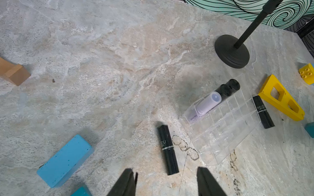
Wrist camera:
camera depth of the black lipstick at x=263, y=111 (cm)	32.5
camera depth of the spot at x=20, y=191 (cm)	19.3
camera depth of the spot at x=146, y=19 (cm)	38.3
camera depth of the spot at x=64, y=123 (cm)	23.6
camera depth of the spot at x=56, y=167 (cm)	18.7
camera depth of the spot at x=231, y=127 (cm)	30.3
